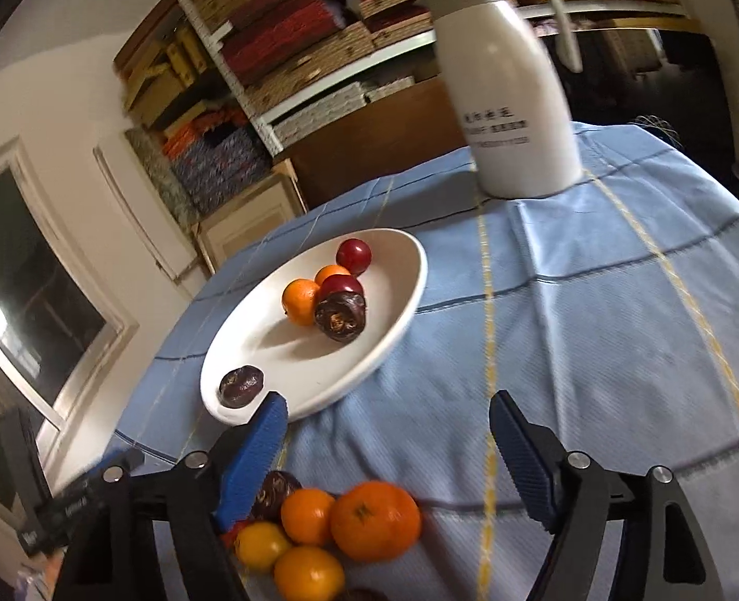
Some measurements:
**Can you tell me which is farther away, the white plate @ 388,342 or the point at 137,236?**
The point at 137,236.

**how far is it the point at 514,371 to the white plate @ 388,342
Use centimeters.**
8.4 cm.

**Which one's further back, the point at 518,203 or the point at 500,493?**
The point at 518,203.

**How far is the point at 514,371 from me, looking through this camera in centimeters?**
18.4 cm.

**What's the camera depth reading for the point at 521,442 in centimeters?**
7.8 cm.

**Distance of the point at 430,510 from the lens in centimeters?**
14.0 cm.

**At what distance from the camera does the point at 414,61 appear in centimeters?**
94.1 cm.

